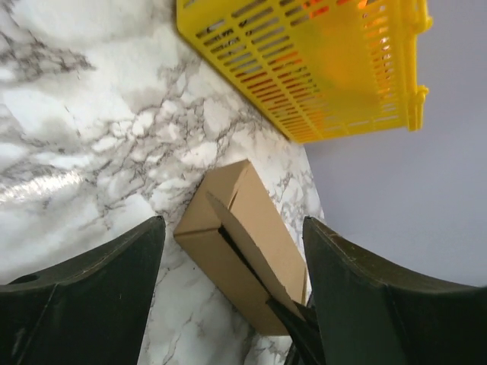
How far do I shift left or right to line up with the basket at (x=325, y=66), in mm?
It comes to 110 mm to the right.
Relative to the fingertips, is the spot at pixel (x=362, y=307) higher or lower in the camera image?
The spot at pixel (x=362, y=307) is lower in the camera image.
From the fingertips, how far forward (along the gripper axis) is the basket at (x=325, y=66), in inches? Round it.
About 11 in, forward only.
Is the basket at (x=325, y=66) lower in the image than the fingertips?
No.
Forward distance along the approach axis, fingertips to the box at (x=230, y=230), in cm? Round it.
4 cm more.
